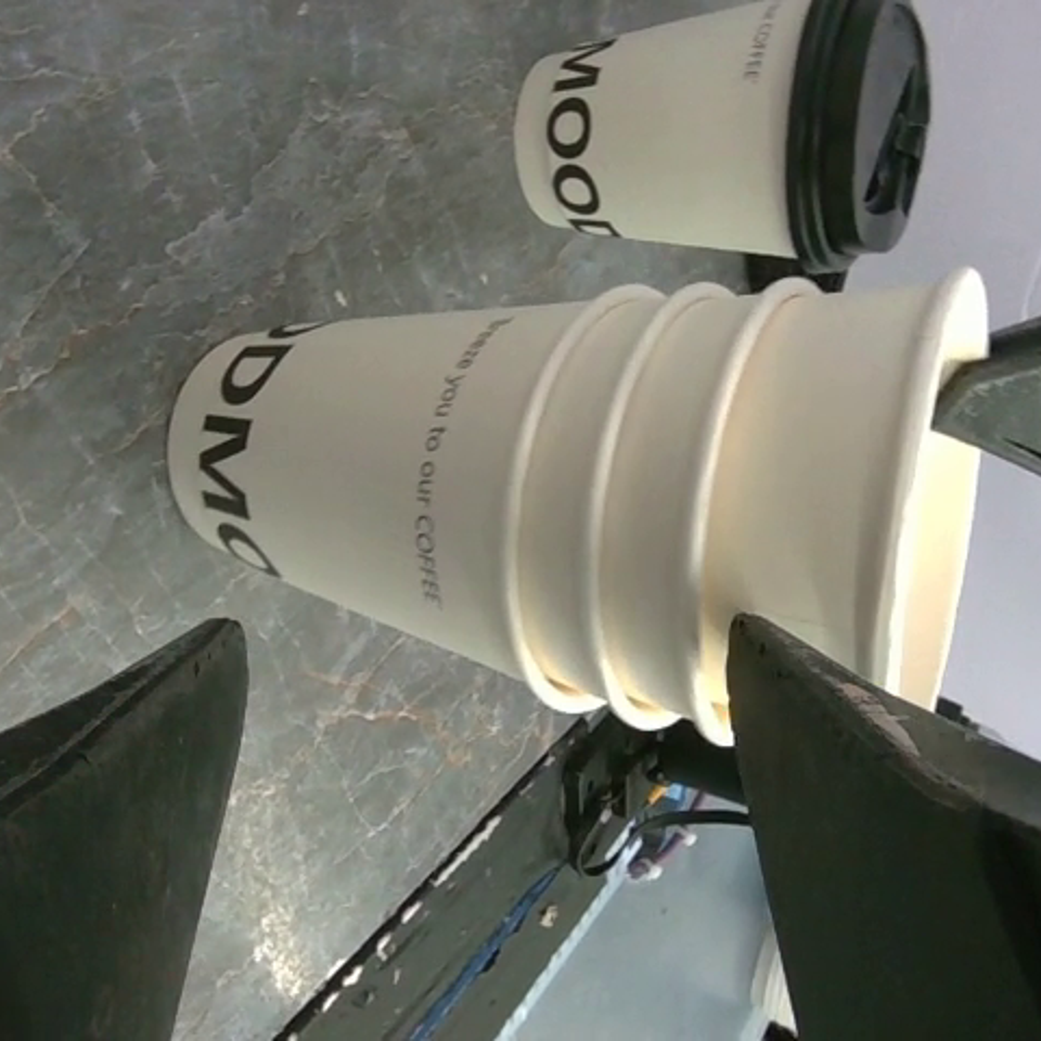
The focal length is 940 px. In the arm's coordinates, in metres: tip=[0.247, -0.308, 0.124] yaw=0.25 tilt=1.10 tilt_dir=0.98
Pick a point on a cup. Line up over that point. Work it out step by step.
Cup: pixel (718, 131)
Spot straight below the gripper: (64, 539)
Offset right in the picture ≈ 0.175 m
Offset up in the picture ≈ 0.101 m
Picture right, in the arm's axes = (cos(yaw), sin(yaw)) = (cos(0.25), sin(0.25)) = (0.969, 0.247)
Picture up, in the arm's axes = (-sin(yaw), cos(yaw)) = (-0.247, 0.969)
Move = offset right × picture right + offset up × picture up = 0.175 × (0.969, 0.247) + 0.101 × (-0.247, 0.969) = (0.145, 0.141) m
Target = tip + move = (0.247, -0.308) + (0.145, 0.141) = (0.392, -0.167) m
Length of the move = √(0.145² + 0.141²) = 0.202 m
Lined up already (within 0.02 m)? 0.202 ≥ 0.02, so no
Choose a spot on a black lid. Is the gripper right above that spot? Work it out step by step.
Black lid: pixel (859, 109)
Spot straight below the gripper: (64, 539)
Offset right in the picture ≈ 0.180 m
Offset up in the picture ≈ 0.104 m
Picture right, in the arm's axes = (cos(yaw), sin(yaw)) = (cos(0.25), sin(0.25)) = (0.969, 0.247)
Picture up, in the arm's axes = (-sin(yaw), cos(yaw)) = (-0.247, 0.969)
Move = offset right × picture right + offset up × picture up = 0.180 × (0.969, 0.247) + 0.104 × (-0.247, 0.969) = (0.149, 0.145) m
Target = tip + move = (0.247, -0.308) + (0.149, 0.145) = (0.396, -0.163) m
Length of the move = √(0.149² + 0.145²) = 0.208 m
Lined up (within 0.02 m)? 0.208 ≥ 0.02, so no
